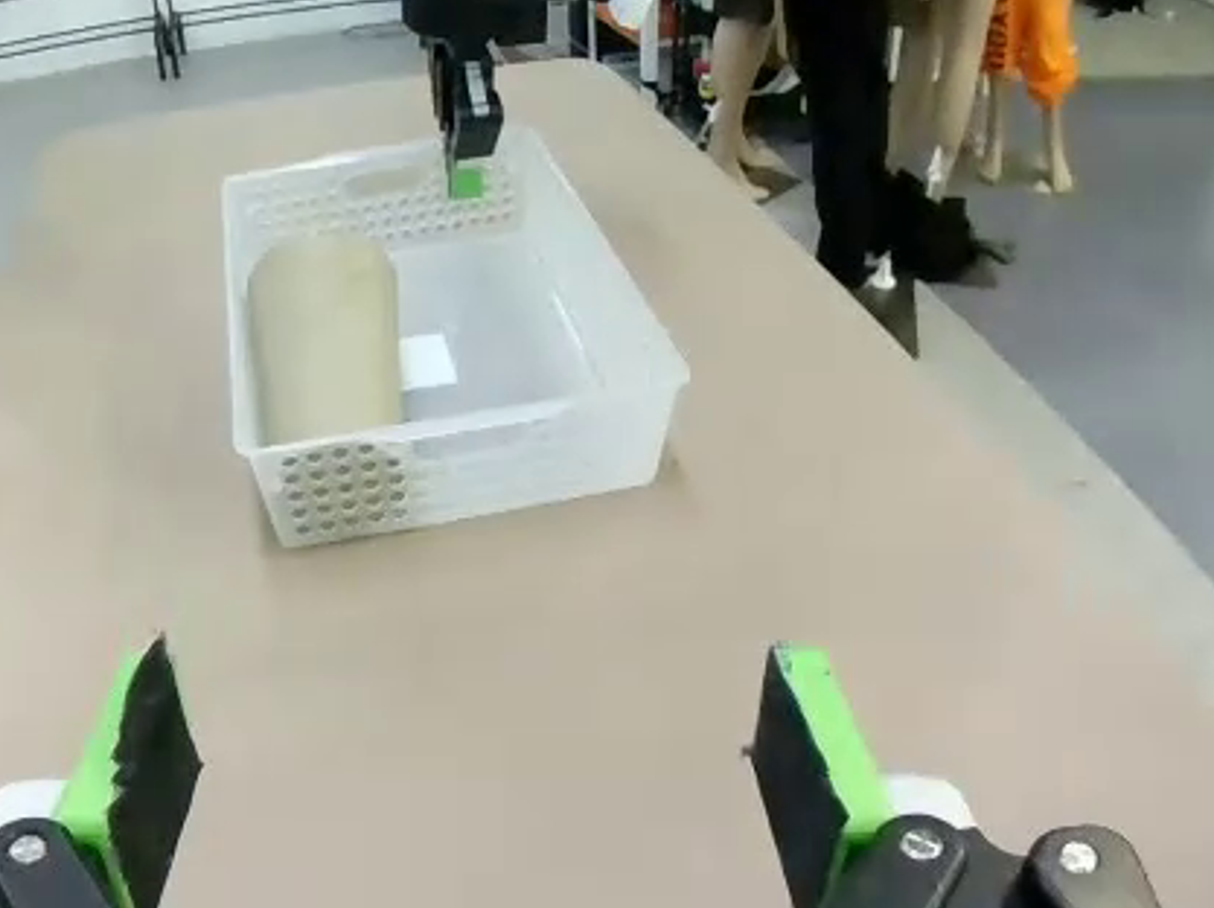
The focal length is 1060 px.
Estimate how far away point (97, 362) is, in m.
0.658
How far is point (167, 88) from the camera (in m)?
3.500
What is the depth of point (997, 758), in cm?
37.1
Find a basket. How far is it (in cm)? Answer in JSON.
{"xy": [537, 283], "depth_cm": 70.4}
